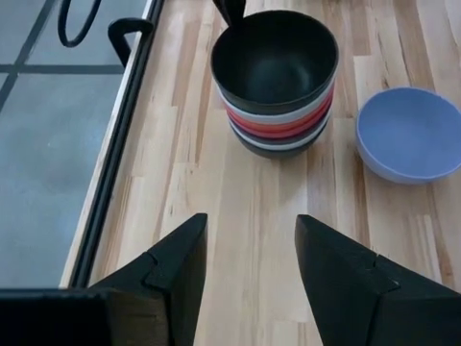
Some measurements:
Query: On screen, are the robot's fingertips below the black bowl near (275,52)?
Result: Yes.
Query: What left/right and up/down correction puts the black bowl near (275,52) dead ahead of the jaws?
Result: Just 5.1 cm to the right and 6.9 cm up.
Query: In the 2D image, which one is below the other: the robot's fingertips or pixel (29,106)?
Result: The robot's fingertips appear below pixel (29,106) in the 2D image.
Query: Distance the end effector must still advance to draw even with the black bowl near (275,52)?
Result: Looks like 35.0 cm.
